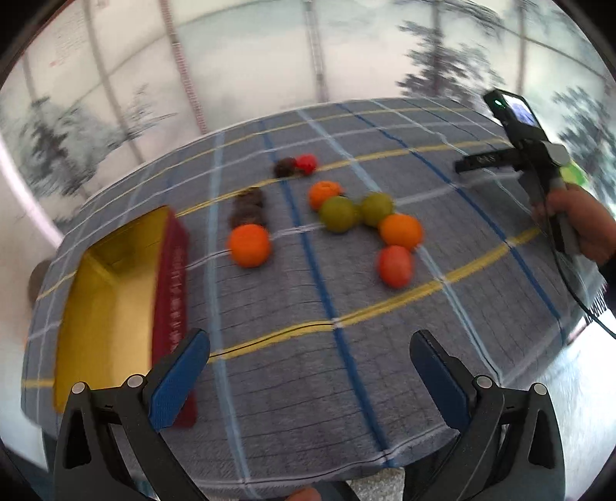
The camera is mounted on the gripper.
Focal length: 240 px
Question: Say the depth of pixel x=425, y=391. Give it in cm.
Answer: 13.5

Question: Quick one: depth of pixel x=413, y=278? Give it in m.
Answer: 0.194

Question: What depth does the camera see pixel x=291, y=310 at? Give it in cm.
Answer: 19.2

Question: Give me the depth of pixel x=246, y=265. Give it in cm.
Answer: 21.3

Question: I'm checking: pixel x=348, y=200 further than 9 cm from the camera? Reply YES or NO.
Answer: YES

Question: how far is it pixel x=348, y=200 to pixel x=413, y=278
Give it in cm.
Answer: 9.5

